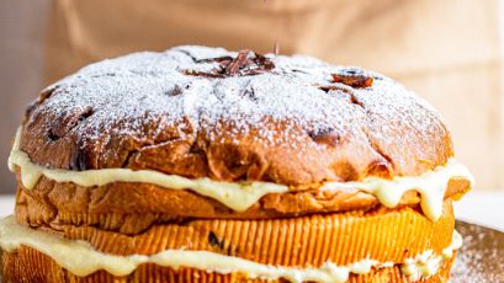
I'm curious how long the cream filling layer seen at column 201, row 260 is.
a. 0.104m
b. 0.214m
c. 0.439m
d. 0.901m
b
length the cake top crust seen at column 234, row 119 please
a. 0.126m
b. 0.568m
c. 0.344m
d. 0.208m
d
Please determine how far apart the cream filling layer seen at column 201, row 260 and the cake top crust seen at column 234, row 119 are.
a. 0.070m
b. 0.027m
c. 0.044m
a
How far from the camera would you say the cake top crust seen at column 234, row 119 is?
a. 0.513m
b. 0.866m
b
